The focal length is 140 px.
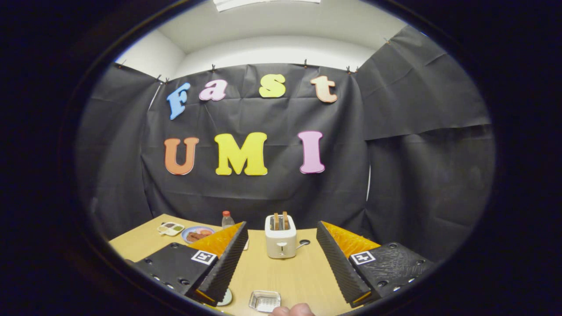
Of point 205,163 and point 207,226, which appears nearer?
point 207,226

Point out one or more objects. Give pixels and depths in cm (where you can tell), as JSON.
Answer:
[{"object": "white toaster", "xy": [281, 242], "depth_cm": 44.1}, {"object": "pale plate", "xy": [226, 298]}, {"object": "wire cutlery holder", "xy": [264, 301]}, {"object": "wooden table", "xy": [298, 276]}, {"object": "small divided dish", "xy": [171, 228]}, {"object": "bottle", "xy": [227, 220], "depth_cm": 52.9}]

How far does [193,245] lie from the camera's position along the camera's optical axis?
0.071m

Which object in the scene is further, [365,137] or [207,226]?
[365,137]

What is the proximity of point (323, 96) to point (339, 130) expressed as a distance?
1.049ft

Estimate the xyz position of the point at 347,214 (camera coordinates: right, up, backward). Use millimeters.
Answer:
(444, -443, -862)

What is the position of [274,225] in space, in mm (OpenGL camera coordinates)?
(-43, -303, -518)

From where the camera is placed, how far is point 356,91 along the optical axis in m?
0.886

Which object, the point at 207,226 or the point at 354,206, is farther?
the point at 354,206

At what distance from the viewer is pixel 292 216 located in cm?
88.2

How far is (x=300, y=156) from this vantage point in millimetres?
913

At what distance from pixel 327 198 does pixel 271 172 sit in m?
0.426

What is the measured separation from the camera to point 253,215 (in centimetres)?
85.5

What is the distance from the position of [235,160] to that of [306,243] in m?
0.715

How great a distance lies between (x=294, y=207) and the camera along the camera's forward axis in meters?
0.886

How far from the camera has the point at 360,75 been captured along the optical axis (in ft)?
2.628

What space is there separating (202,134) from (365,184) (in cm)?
122.2

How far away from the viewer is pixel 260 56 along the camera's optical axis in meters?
0.941
